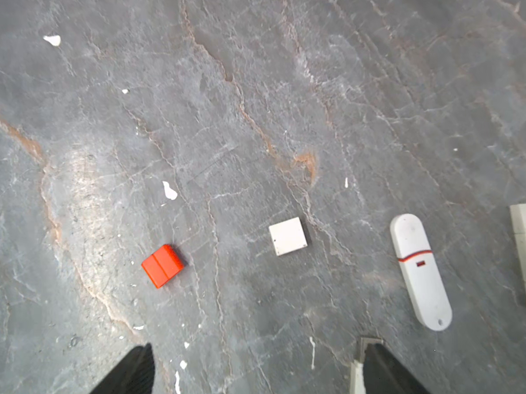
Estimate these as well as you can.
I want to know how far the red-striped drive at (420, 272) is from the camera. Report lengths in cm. 16.4
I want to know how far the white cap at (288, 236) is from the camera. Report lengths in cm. 16.5
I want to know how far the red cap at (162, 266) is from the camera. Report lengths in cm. 16.0
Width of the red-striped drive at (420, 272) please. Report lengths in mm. 20
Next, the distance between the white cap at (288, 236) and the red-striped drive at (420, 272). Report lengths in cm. 7.5
